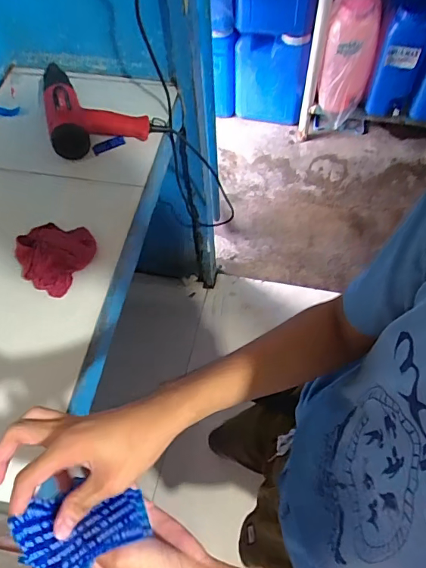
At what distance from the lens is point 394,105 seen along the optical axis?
5.493 ft

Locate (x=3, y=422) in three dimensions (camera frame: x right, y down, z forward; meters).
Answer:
(-0.298, 0.197, 0.605)

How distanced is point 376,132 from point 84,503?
6.485 ft

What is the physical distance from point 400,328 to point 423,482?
0.108 meters

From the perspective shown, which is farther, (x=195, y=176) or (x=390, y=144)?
(x=390, y=144)

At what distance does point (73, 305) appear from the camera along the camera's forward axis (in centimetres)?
71.0

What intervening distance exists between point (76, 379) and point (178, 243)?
2.888ft

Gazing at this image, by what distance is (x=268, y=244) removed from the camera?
1752 mm

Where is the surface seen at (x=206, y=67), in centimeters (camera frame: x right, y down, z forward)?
(-1.6, -58.0, 119.3)

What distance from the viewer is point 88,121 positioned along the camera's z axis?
85.8cm

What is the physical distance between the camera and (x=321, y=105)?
1791 millimetres

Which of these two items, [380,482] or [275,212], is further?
[275,212]

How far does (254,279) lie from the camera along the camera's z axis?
1645 mm

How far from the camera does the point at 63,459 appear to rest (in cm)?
32.4

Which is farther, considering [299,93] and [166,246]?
[299,93]

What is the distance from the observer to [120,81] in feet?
3.217

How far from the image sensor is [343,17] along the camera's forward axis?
1.481 metres

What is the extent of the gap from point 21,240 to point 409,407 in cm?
63.3

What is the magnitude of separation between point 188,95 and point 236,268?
0.850m

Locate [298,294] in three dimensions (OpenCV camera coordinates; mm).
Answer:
(316, 42, 1577)

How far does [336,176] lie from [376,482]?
1.677m

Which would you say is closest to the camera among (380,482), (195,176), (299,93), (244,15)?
(380,482)

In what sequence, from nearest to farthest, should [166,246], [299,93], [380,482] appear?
[380,482] < [166,246] < [299,93]
